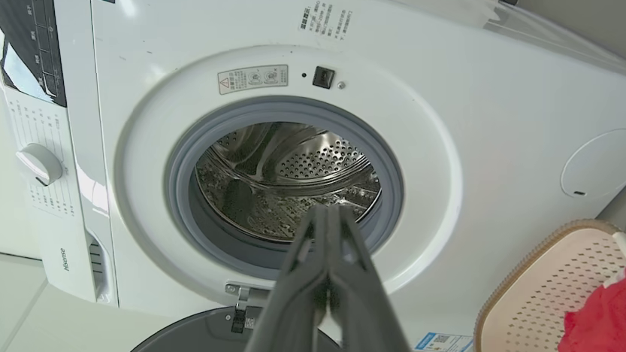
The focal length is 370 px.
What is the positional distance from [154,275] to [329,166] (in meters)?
0.500

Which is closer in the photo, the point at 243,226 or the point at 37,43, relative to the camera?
the point at 37,43

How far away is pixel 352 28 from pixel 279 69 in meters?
0.097

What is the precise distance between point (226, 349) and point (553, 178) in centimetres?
55.4

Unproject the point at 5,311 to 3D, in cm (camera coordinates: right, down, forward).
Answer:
(-117.8, 51.6, 138.8)

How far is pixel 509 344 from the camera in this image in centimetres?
56.9

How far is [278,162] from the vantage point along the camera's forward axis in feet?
3.190

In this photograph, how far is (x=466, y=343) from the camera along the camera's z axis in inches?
29.36

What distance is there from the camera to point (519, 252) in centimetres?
58.8

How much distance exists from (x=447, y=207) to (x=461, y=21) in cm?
26.6

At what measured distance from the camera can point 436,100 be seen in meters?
0.434

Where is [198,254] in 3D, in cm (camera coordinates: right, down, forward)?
(-19.1, 13.1, 61.9)

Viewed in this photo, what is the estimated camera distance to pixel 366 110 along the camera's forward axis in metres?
0.464

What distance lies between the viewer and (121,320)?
1382 millimetres

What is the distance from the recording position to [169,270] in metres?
0.622

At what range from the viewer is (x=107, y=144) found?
1.561 feet

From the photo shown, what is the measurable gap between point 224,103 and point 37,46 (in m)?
0.206

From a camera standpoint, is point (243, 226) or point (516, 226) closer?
point (516, 226)

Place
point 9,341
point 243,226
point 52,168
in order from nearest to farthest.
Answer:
point 52,168, point 243,226, point 9,341

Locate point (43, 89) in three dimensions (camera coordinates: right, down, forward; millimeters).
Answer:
(-316, -101, 441)

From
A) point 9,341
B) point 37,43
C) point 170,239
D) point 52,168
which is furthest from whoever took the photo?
point 9,341

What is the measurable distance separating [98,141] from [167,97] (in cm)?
11.2

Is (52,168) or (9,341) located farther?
(9,341)
